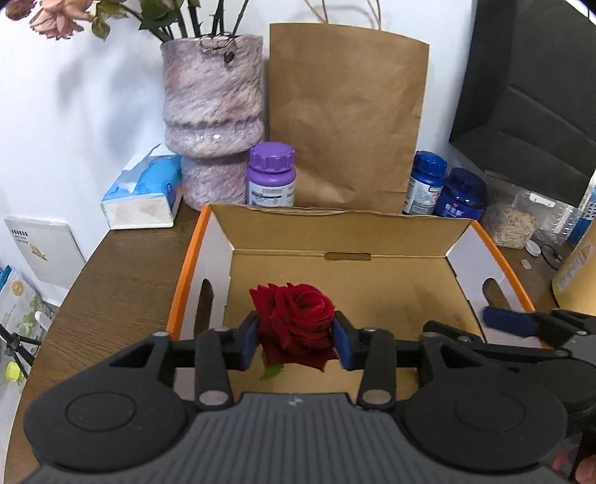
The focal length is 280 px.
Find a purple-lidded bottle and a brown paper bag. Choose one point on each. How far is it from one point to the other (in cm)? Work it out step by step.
Purple-lidded bottle: pixel (270, 174), depth ≈ 31.9 cm
Brown paper bag: pixel (346, 89), depth ≈ 29.1 cm
Difference across the image ≈ 13.7 cm
Depth difference = 31.9 − 29.1 = 2.8 cm
Distance = √(difference across the image² + depth difference²) = √(13.7² + 2.8²) = 14.0 cm
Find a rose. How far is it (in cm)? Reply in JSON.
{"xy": [294, 315], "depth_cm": 13.2}
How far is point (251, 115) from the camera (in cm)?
30.1
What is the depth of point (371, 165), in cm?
34.5
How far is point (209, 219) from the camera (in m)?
0.265
